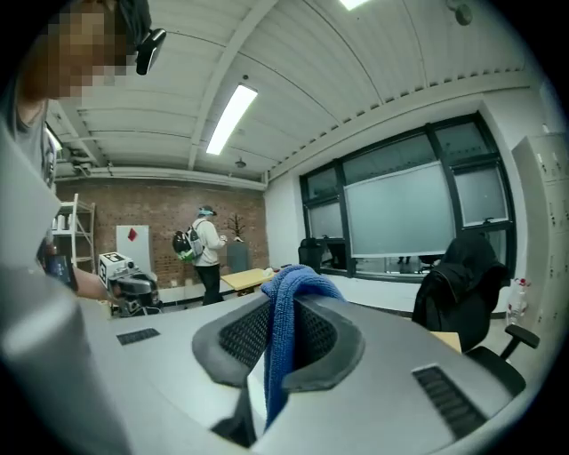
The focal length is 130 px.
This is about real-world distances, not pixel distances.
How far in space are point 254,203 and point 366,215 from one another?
107.41 inches

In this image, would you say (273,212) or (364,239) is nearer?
(364,239)

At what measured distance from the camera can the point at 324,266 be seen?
9.082 feet

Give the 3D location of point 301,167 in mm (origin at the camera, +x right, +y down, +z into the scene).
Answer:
(460, -1245, 2759)

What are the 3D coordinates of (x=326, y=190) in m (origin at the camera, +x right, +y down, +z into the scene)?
(0.989, -0.743, 2.758)

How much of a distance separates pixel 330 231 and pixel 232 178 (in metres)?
2.396

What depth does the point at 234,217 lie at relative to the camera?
3.248 meters

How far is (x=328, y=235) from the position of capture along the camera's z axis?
2.675m

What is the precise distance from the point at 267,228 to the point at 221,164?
203.1 centimetres

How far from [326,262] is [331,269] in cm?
18.9

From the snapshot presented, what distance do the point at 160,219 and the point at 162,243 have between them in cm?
48.7

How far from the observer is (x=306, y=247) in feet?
8.113

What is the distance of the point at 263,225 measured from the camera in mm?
3765

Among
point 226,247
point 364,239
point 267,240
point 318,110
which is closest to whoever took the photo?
point 318,110

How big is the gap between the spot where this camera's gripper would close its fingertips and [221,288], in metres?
3.376

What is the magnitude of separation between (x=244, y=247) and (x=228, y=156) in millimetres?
1953

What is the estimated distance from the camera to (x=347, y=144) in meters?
1.959

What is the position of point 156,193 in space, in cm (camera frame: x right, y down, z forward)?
(-256.1, -66.5, 218.9)

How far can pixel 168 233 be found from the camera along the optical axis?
229.2 cm

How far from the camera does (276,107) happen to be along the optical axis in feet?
4.937

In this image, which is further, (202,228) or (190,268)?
(190,268)

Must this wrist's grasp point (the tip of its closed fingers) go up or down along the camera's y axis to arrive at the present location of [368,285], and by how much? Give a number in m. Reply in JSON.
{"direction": "down", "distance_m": 0.925}

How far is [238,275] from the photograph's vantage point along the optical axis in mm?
1878

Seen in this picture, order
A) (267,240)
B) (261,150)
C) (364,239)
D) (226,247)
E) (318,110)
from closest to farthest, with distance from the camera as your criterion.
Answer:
(318,110) < (364,239) < (261,150) < (226,247) < (267,240)

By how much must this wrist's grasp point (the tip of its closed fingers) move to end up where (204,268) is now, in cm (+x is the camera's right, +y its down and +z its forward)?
(-115.6, 61.2, 174.6)

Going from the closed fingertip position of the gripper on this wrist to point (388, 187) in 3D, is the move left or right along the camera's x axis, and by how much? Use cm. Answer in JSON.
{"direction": "right", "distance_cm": 174.3}

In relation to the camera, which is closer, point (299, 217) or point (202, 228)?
point (202, 228)
